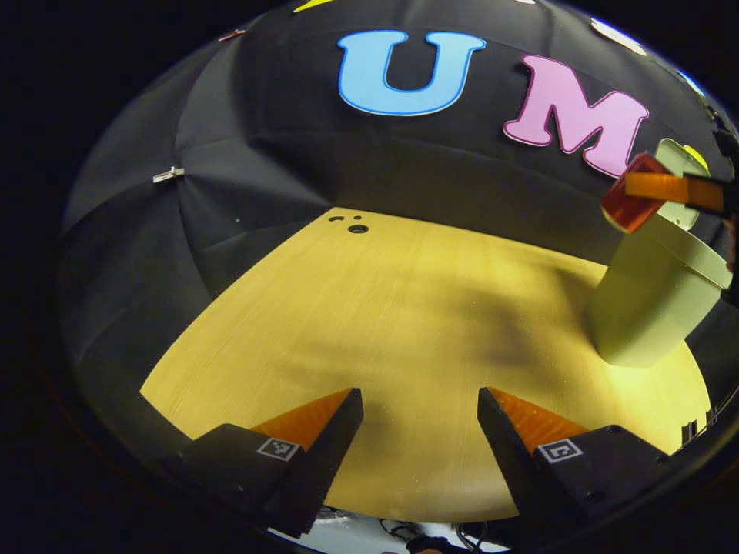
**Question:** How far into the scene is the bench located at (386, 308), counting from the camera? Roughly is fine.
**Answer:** 0.38 m.

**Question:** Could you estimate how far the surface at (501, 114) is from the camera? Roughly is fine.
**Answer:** 0.37 m.

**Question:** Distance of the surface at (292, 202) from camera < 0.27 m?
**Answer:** Nope.

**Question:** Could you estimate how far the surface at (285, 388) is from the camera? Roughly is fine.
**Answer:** 0.25 m.

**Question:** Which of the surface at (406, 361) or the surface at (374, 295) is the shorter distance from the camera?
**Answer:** The surface at (406, 361).

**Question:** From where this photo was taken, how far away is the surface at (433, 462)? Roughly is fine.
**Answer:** 0.18 m.

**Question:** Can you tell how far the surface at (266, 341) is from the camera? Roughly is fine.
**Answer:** 0.31 m.

